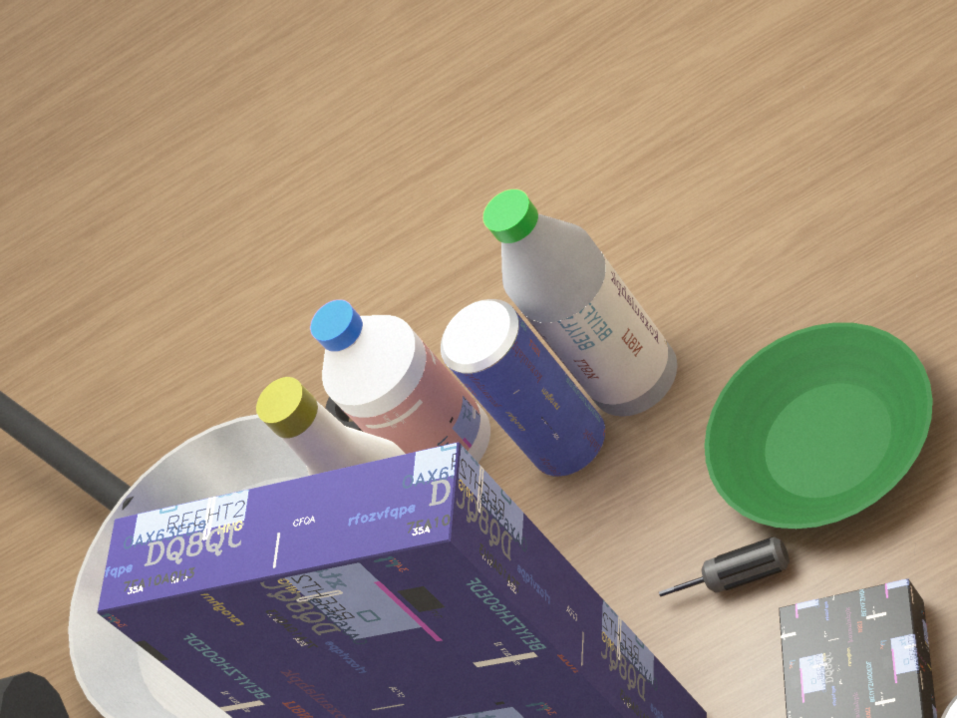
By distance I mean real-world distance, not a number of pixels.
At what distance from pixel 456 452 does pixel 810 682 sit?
0.289m

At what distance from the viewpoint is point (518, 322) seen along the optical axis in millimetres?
1306

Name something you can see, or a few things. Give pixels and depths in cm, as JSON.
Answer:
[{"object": "bottle", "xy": [395, 383], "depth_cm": 136.0}, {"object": "plate", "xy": [818, 425], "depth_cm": 131.8}]

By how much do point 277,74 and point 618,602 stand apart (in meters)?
0.634

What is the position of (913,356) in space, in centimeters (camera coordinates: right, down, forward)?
(25.8, -0.1, 128.8)

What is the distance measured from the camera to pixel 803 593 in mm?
1263

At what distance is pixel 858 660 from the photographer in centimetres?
118.9

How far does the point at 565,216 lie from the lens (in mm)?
1522

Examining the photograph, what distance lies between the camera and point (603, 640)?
44.72 inches

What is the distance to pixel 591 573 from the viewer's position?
1342 mm

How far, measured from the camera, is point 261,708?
115.9 centimetres

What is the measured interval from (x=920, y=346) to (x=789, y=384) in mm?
83

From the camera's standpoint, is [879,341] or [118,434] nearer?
[879,341]

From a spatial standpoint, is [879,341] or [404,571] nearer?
[404,571]

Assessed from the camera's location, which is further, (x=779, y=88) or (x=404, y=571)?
(x=779, y=88)

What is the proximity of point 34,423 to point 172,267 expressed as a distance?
0.189 m

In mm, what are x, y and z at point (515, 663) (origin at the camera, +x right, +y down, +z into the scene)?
(19, 153, 1096)

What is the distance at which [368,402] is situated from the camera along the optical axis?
4.471ft
